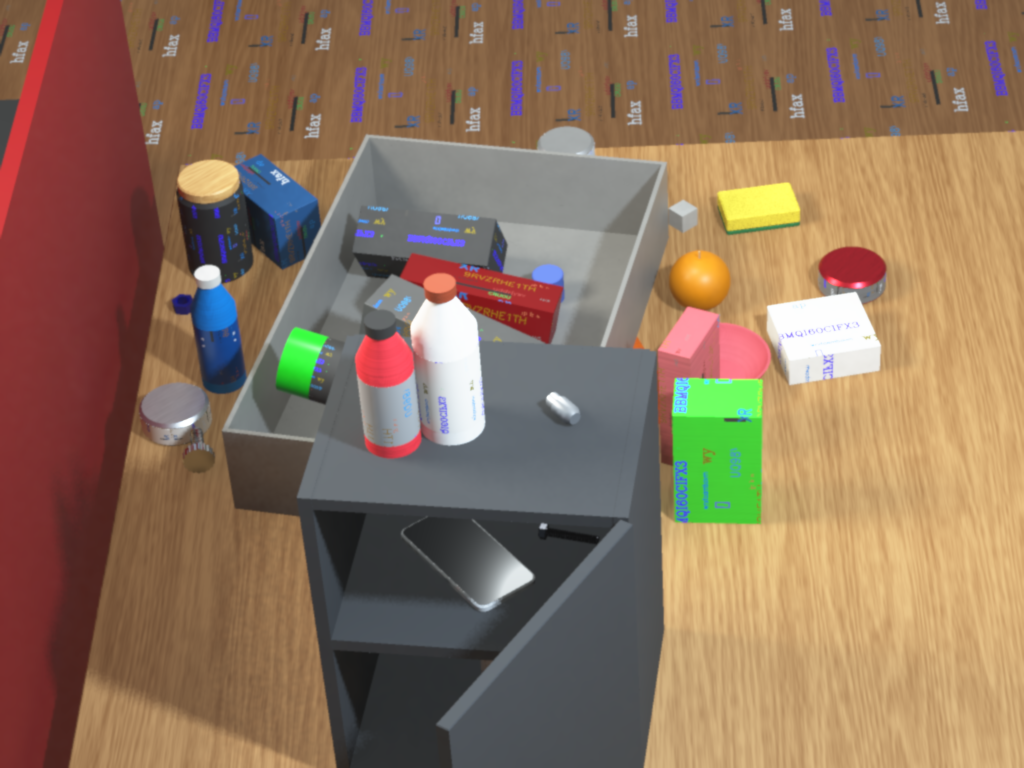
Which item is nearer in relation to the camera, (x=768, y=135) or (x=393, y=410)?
(x=393, y=410)

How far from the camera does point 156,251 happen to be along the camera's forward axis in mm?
3693

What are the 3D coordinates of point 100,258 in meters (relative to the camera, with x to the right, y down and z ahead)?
(-0.512, -0.156, 3.298)

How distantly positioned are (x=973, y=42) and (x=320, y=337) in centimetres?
259.4

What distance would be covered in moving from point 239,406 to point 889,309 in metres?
0.836

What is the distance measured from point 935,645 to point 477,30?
110.49 inches

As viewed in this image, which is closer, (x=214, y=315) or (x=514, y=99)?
(x=214, y=315)

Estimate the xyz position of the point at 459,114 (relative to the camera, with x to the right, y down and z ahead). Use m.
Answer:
(-0.103, -0.529, 5.202)

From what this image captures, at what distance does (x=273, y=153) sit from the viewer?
5.135 meters

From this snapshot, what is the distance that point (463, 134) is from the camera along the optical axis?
5.149 metres

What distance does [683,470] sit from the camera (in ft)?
9.801

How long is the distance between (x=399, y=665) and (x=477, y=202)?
826mm

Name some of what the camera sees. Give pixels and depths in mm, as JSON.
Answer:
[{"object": "bottle", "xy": [217, 334], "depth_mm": 3204}, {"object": "bolt", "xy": [198, 453], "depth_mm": 3133}]

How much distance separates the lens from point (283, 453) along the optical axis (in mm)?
3024

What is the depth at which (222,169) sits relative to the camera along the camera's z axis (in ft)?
11.101

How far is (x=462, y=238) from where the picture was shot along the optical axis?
10.906 ft

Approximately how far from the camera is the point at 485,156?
135.31 inches

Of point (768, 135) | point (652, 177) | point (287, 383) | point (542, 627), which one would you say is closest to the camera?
point (542, 627)
